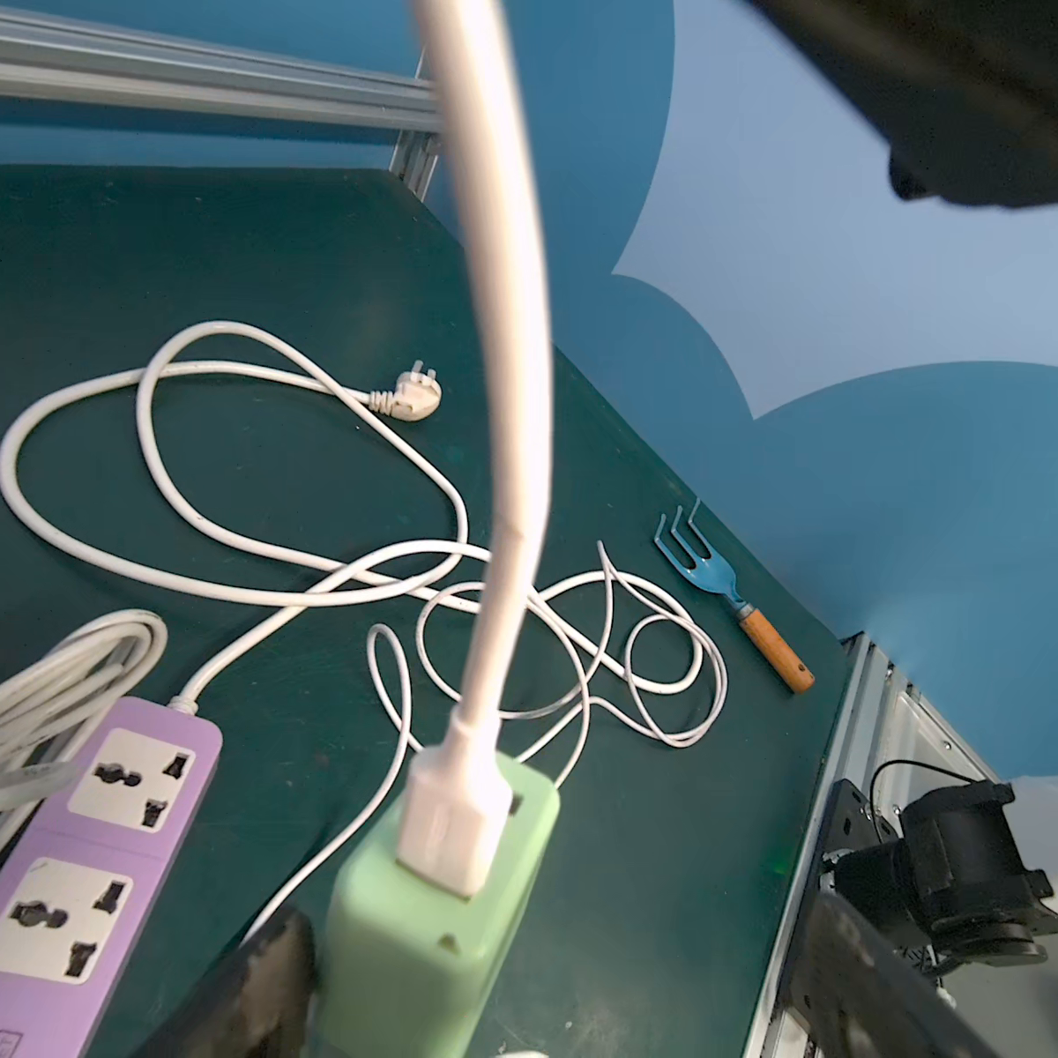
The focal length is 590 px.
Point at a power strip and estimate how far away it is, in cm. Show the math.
Position in the image: (89, 878)
Opposite edges: (5, 862), (134, 942)
Apparent span = √((134 − 5)² + (942 − 862)²) = 152 px
Actual span ≈ 5.2 cm
Distance from the camera = focal length × actual span ÷ apparent span = 590 × 5.2 ÷ 152 = 20.2 cm
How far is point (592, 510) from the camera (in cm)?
52.0
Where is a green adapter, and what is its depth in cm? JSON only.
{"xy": [419, 924], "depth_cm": 7.7}
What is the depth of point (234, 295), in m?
0.426
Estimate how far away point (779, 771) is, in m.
0.481
